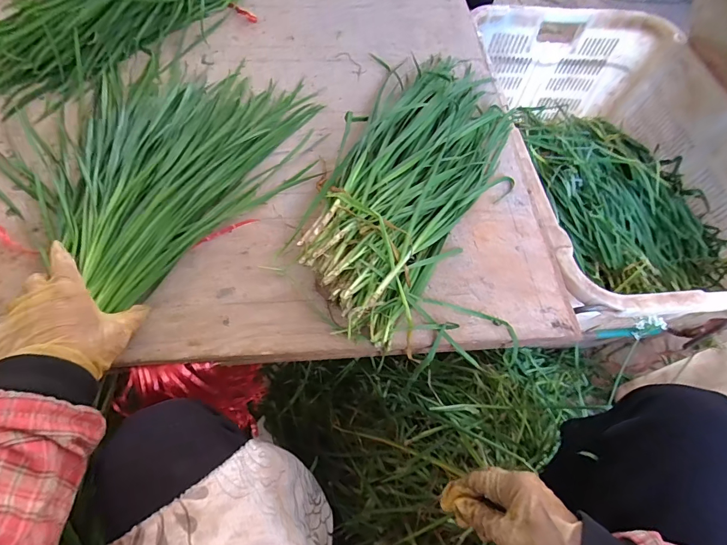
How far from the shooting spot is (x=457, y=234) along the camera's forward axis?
46.0 centimetres

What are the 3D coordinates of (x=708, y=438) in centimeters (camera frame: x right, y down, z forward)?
(30.0, 14.4, 33.0)

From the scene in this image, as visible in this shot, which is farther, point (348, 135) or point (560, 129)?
point (560, 129)

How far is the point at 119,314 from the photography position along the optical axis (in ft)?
1.16

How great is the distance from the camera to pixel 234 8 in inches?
25.00

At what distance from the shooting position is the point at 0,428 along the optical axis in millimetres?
230

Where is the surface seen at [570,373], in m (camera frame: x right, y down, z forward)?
(0.402, 0.196, 0.737)

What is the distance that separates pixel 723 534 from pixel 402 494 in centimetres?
30.6

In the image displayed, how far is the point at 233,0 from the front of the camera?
64.5cm

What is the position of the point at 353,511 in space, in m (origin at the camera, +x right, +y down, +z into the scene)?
(-0.013, 0.324, 0.516)

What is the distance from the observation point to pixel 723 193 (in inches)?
27.77

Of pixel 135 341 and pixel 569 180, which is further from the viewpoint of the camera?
pixel 569 180

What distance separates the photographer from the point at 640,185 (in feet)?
2.50

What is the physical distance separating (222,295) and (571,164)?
716mm

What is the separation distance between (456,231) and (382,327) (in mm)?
159

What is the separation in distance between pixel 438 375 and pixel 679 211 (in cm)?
57.7

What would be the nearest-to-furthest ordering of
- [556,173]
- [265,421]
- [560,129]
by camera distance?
1. [265,421]
2. [556,173]
3. [560,129]

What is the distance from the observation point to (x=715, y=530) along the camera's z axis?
0.32 metres

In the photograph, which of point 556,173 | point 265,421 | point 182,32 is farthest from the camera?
point 556,173

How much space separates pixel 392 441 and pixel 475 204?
33.4cm

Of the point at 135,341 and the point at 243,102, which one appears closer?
the point at 135,341

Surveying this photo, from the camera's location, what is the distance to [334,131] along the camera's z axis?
528mm

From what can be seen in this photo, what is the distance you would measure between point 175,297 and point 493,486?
0.35 metres
